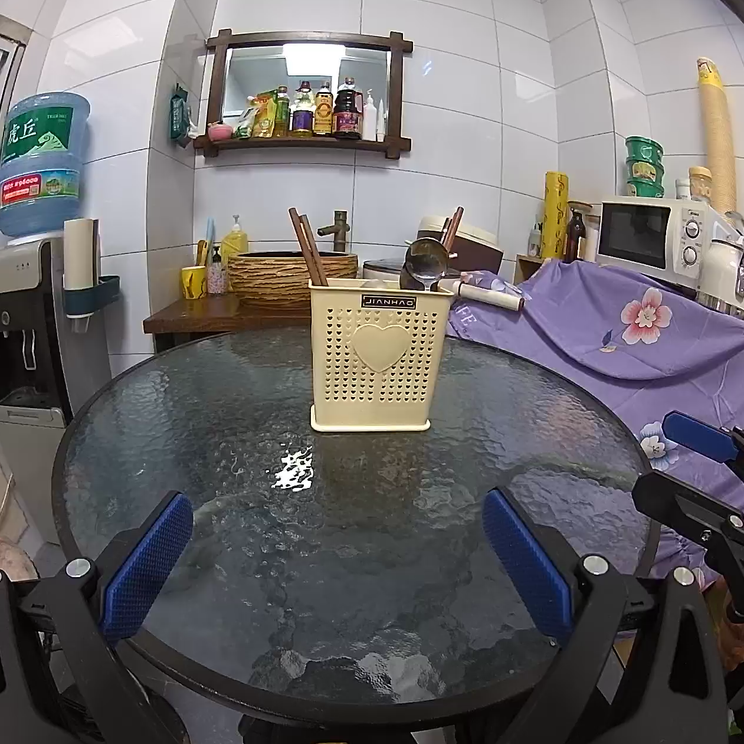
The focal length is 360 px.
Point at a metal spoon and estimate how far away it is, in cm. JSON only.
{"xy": [425, 264], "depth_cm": 35.5}
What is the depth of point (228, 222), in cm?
119.8
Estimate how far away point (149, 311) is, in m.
0.914
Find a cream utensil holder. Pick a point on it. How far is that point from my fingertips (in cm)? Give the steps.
Where the fingertips would meet: pixel (338, 481), depth ~ 13.1 cm
Cream utensil holder: pixel (377, 356), depth ~ 36.0 cm
Ahead = object depth - fingertip depth = 36.0 - 13.1 = 22.9 cm
Right of the fingertips ~ 3.9 cm
Down from the fingertips ~ -6.5 cm
Total distance = sqrt(ahead**2 + right**2 + down**2) = sqrt(22.9**2 + 3.9**2 + (-6.5)**2) = 24.1 cm
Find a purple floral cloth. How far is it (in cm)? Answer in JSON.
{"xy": [634, 338], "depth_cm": 67.8}
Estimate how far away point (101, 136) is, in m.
0.679
